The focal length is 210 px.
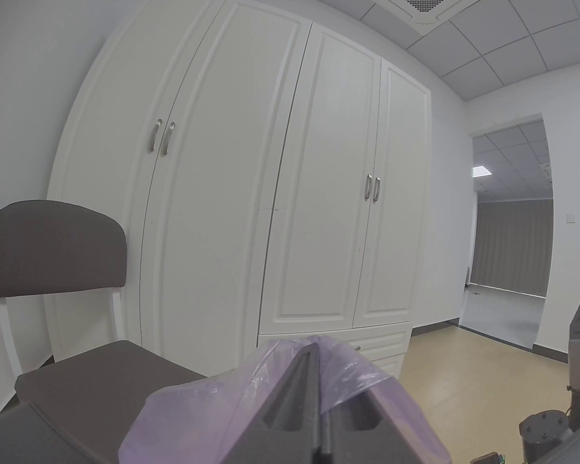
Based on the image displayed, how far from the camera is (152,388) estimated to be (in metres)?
0.354

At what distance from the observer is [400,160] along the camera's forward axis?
89.1 cm

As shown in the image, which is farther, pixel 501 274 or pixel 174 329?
pixel 501 274

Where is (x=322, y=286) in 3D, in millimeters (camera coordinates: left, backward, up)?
(-119, -781, -206)

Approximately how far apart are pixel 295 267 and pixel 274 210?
213 millimetres

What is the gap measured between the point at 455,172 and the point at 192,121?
2.483 m

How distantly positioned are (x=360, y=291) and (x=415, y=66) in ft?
8.112

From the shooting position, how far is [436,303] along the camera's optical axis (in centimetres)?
180.6

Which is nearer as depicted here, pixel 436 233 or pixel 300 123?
pixel 300 123

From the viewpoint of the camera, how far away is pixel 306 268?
2.492 ft

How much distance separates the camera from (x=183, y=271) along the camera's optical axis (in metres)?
0.635

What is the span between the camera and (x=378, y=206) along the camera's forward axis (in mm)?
854

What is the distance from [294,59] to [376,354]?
1353 mm

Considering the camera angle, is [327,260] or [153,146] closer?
[153,146]

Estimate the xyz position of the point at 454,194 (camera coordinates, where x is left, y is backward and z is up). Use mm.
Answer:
(-1770, -1872, 427)

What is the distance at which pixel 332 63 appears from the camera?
774 mm

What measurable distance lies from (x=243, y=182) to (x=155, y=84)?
1.543ft

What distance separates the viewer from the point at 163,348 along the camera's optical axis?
2.003 feet

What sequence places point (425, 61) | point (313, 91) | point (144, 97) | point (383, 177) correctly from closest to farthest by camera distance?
point (144, 97), point (313, 91), point (383, 177), point (425, 61)

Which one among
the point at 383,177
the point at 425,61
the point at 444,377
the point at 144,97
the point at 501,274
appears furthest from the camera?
the point at 501,274

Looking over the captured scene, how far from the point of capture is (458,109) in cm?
194.6

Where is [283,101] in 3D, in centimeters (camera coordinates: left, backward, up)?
(3.5, -71.6, 48.0)

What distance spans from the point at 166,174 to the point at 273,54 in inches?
23.81
